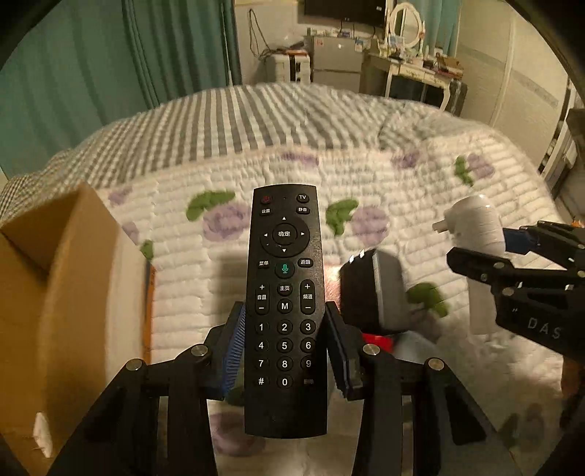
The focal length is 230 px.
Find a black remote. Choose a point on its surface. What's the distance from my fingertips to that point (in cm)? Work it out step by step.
Where the fingertips would meet: pixel (282, 310), depth ≈ 13.1 cm
Black remote: pixel (285, 356), depth ≈ 9.7 cm
Forward = object depth - fingertip depth = 9.7 - 13.1 = -3.4 cm
Right of the fingertips ≈ 0.1 cm
Down from the fingertips ≈ 1.4 cm
Distance = √(forward² + right² + down²) = √((-3.4)² + 0.1² + 1.4²) = 3.7 cm
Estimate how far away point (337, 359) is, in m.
0.080
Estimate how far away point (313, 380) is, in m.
0.092
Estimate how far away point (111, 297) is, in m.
0.106
